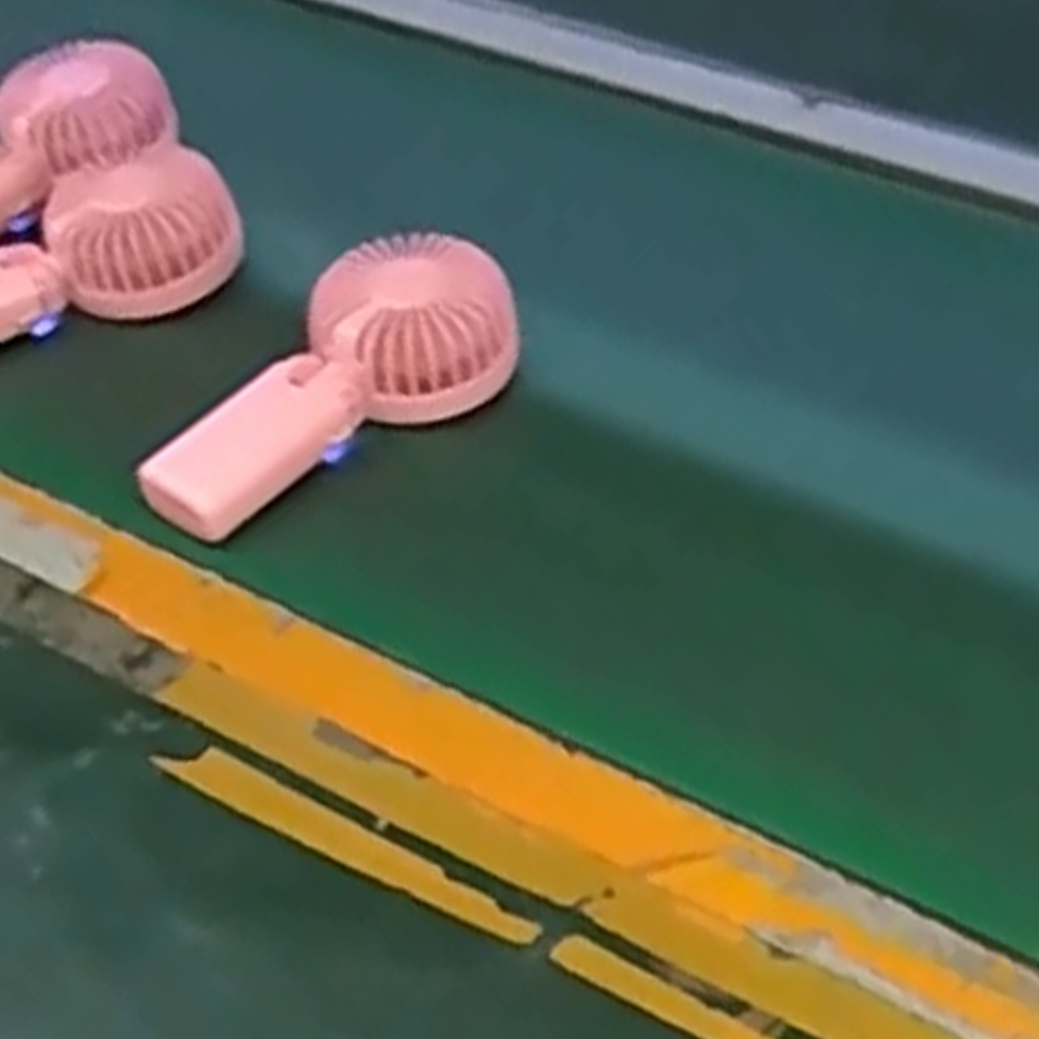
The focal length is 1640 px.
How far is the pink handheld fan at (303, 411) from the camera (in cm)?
69.2
